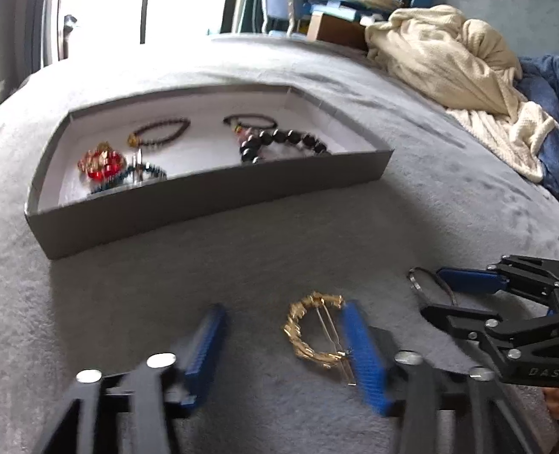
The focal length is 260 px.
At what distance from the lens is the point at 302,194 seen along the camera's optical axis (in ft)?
0.665

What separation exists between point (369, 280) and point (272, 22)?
1748 mm

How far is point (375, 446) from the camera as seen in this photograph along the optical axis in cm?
7.7

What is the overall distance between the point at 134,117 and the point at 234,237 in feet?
0.704

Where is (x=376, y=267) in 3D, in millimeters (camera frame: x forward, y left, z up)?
(162, -63, -26)

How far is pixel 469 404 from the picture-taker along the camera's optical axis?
4.6 centimetres

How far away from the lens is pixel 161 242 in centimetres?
14.4

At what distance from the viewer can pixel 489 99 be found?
24.79 inches

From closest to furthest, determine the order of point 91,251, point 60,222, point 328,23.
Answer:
point 60,222 < point 91,251 < point 328,23

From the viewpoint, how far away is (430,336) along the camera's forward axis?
4.96 inches

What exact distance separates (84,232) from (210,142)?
0.152m

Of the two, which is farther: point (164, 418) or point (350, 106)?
point (350, 106)

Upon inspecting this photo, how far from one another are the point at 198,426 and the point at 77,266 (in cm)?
11.0

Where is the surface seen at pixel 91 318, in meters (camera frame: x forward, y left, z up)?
(0.100, 0.094, -0.043)

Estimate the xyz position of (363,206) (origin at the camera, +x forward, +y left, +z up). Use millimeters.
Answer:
(209, -69, 18)

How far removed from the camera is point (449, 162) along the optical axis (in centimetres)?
35.3

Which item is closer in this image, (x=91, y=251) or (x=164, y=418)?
(x=164, y=418)

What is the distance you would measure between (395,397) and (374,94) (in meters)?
0.675

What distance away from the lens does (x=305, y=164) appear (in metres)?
0.180

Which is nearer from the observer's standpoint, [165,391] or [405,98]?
[165,391]

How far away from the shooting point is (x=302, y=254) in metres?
0.158

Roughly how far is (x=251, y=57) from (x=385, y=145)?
574mm

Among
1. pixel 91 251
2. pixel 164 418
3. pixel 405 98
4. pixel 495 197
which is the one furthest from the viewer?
pixel 405 98
